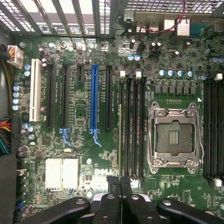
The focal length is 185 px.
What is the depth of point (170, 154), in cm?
25.9
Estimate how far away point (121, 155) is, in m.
0.260
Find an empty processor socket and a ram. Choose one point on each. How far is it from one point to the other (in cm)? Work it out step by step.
Empty processor socket: at (174, 137), depth ≈ 26.3 cm
Ram: at (120, 140), depth ≈ 26.1 cm
Offset in the image plane ≈ 7.8 cm
Depth offset = 26.3 - 26.1 = 0.2 cm
Total distance = √(offset in the image plane² + depth offset²) = √(7.8² + 0.2²) = 7.8 cm
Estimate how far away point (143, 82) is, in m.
0.260
